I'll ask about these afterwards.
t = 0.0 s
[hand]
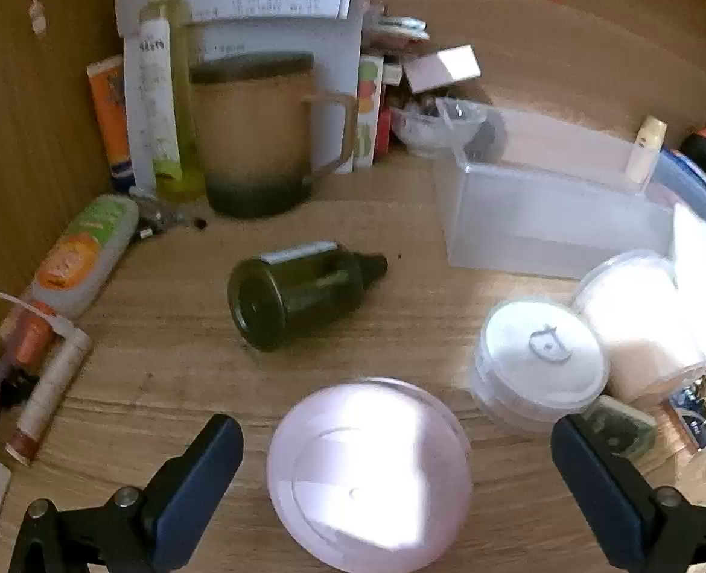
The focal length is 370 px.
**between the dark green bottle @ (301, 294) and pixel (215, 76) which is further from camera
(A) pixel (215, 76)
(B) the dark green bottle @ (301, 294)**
A

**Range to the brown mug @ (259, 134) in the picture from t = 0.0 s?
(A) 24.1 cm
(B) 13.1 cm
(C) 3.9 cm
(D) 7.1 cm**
A

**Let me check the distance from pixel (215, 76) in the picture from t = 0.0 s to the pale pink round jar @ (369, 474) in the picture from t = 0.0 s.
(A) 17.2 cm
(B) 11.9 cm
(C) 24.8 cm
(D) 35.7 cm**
C

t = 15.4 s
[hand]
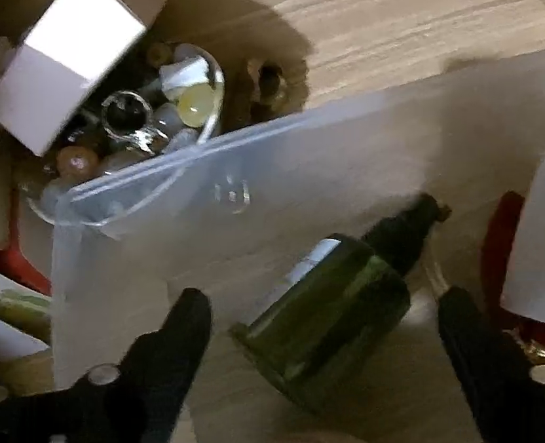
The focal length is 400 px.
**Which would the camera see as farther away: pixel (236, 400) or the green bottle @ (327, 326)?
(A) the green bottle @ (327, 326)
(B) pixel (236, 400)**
B

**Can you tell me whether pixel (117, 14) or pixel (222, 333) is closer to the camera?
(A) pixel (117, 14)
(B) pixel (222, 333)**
A

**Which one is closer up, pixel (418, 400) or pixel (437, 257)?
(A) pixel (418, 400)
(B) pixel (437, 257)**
A

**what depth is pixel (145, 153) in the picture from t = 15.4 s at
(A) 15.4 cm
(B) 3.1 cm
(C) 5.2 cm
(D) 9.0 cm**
A

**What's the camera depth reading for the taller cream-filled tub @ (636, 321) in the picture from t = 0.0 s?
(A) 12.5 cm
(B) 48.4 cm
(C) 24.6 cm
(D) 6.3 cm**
A

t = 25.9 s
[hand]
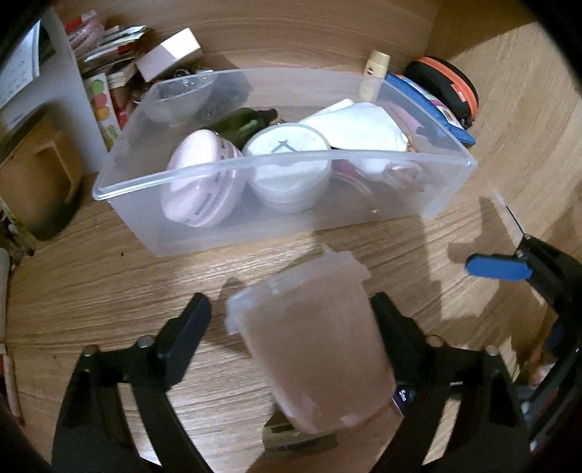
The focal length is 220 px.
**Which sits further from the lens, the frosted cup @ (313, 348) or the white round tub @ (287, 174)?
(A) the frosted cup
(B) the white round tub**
B

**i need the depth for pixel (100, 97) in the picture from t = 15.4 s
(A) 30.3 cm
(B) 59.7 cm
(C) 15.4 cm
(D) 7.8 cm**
C

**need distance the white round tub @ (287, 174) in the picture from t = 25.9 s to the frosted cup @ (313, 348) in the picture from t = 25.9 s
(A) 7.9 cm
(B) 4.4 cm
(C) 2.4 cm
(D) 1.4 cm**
A

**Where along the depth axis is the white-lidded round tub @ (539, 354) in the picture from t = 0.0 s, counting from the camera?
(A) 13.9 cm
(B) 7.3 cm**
A

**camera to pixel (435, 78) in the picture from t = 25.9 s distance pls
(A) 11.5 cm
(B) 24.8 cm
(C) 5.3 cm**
B

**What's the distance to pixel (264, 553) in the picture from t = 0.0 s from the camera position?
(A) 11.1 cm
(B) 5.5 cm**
A

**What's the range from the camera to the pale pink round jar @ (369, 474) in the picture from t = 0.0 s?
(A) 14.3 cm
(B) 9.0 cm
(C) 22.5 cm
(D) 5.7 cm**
B

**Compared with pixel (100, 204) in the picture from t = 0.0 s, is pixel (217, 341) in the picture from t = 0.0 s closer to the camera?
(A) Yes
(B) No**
A

